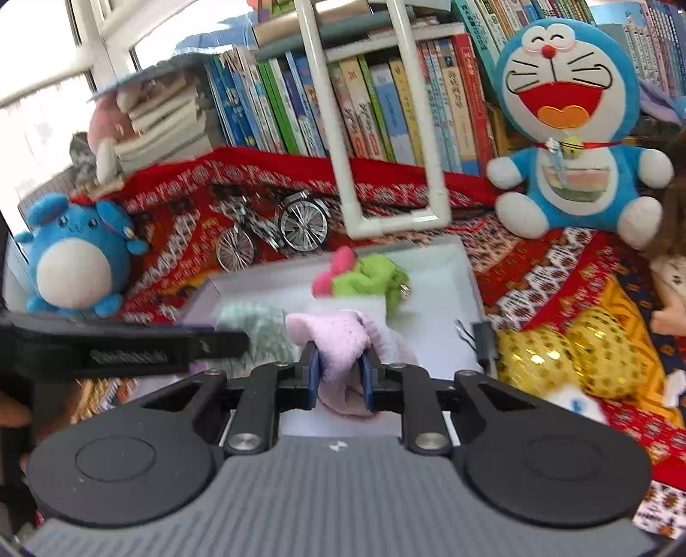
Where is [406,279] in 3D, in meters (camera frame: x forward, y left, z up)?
(0.277, -0.058, -0.004)

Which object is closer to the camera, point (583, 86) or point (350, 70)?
point (583, 86)

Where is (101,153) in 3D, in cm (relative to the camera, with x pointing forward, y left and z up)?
(40.4, 40.6, 20.6)

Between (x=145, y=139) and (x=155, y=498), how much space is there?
50.2 cm

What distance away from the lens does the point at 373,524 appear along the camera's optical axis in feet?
0.119

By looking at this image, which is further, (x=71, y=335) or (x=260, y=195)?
(x=260, y=195)

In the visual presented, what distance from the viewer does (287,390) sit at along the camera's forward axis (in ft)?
0.287

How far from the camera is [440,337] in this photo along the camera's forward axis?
0.793 feet

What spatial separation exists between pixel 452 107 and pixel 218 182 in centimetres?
33.1

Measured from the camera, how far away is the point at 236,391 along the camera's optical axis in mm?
82

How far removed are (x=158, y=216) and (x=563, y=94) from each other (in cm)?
56.9

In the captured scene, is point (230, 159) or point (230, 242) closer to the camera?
point (230, 159)

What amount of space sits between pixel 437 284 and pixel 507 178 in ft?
0.519

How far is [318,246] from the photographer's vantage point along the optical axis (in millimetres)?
414

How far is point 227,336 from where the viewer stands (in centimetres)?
18.6

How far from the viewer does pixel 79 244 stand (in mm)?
388

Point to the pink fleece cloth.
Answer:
[338, 336]

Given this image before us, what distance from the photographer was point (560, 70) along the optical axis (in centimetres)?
19.9
